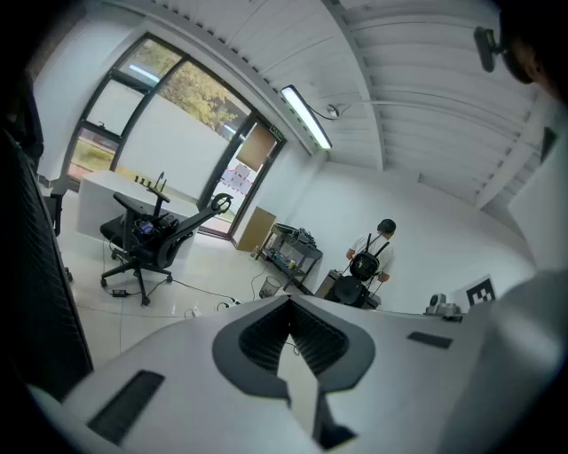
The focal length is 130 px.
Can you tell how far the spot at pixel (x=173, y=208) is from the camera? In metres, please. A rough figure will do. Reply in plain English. Seen from the camera, the spot at pixel (x=173, y=208) lies at a depth of 1.1 m.
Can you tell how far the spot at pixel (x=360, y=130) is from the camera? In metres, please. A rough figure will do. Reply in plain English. Seen from the camera, the spot at pixel (x=360, y=130) lies at a depth of 1.7 m.
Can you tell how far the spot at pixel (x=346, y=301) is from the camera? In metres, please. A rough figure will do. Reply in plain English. Seen from the camera, the spot at pixel (x=346, y=301) lies at a depth of 1.2 m.
